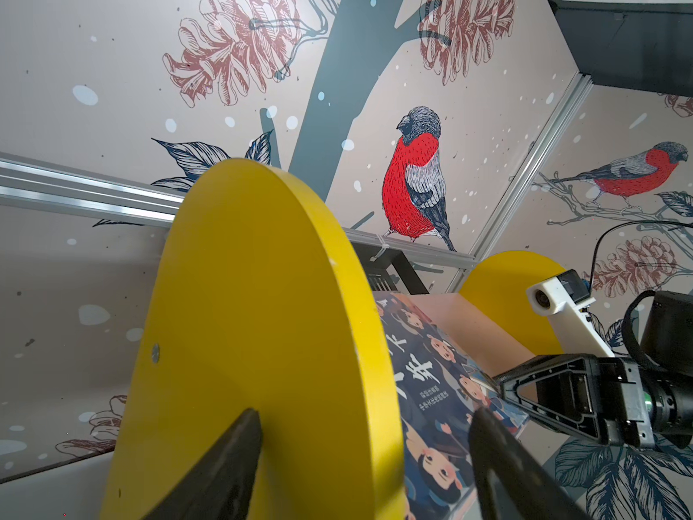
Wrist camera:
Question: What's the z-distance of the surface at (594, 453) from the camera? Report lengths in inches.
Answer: Depth: 25.6in.

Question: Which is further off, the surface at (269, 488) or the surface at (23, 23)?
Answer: The surface at (23, 23) is farther.

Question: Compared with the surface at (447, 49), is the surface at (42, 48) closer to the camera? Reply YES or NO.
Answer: YES

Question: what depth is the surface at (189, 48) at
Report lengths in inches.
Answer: The camera is 12.2in from the surface at (189, 48).

